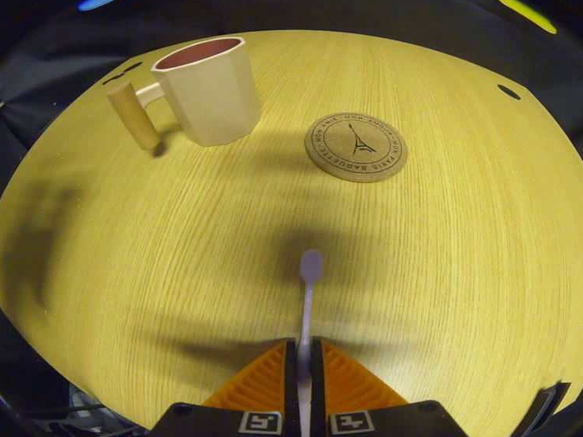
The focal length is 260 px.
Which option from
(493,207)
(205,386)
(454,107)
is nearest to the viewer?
(205,386)

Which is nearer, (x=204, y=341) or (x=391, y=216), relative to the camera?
(x=204, y=341)

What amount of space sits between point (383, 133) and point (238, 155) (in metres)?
0.14

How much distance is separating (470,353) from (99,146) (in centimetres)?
48.6

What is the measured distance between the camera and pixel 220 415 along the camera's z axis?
0.184ft

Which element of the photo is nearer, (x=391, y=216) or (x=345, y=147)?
(x=391, y=216)

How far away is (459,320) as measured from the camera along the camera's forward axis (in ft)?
0.43

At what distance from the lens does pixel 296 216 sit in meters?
0.18

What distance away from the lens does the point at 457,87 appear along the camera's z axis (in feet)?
0.86

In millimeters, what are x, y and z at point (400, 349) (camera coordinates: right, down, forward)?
(71, 95, 128)

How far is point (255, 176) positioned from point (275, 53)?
0.956 feet

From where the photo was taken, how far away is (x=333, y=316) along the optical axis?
0.472 ft

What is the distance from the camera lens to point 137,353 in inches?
5.37

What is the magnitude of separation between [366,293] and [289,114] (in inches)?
7.92

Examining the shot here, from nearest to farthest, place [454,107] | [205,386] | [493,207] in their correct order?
[205,386] → [493,207] → [454,107]

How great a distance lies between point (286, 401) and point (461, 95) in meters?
0.42

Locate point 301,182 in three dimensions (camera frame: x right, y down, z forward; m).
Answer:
(0.008, -0.032, 0.193)

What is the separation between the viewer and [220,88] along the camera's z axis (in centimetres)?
16.4

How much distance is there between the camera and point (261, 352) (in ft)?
0.45

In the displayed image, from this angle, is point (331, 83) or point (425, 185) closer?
point (425, 185)

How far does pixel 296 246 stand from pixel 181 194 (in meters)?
0.11

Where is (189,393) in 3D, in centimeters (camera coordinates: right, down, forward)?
(-7.3, 13.7, 12.2)

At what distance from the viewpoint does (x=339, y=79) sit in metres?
0.27
